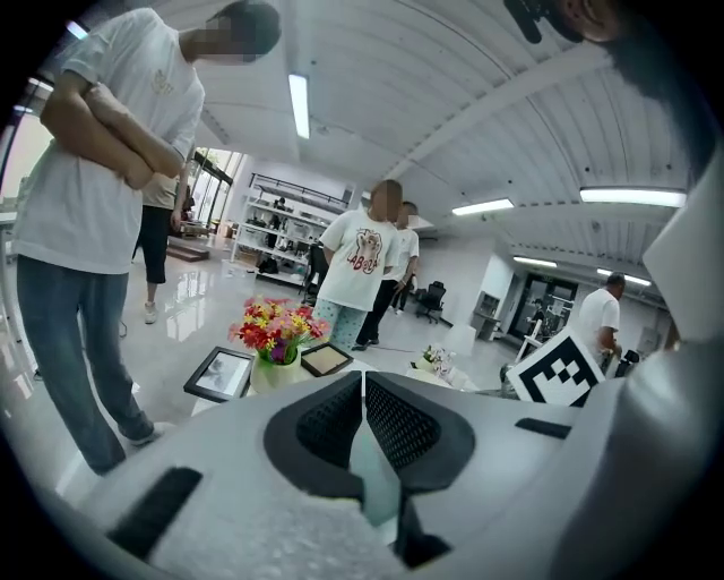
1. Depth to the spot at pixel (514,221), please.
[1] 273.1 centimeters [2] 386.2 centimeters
1
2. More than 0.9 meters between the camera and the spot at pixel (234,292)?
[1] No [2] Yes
2
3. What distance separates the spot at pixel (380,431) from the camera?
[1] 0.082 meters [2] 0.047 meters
1
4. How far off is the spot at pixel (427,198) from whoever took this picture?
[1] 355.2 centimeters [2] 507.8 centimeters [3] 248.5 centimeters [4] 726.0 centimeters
1
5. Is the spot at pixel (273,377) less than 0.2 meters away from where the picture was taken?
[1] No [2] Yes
1
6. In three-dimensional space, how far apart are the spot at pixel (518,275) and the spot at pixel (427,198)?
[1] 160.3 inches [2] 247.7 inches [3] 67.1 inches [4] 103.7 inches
1
